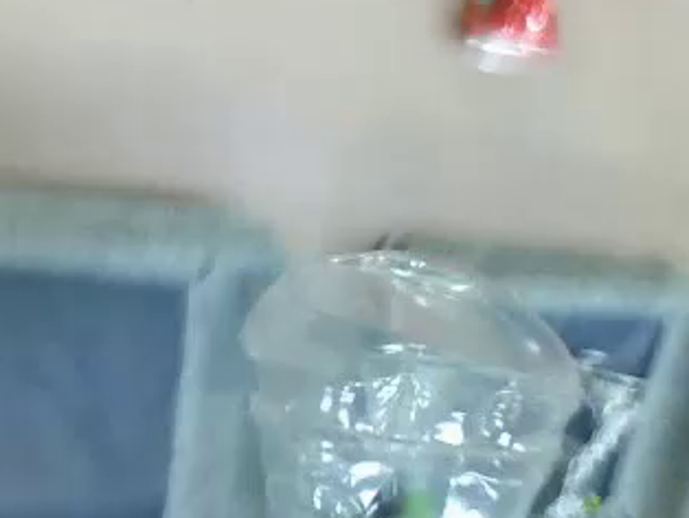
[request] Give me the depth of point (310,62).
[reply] Roughly 38.2 centimeters.
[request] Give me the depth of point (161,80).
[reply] Roughly 35.3 centimeters.
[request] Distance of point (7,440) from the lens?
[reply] Roughly 35.4 centimeters.
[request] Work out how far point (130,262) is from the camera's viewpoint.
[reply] Roughly 27.7 centimeters.
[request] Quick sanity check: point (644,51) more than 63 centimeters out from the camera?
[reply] No.
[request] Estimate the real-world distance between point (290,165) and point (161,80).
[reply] Roughly 7.8 centimeters.
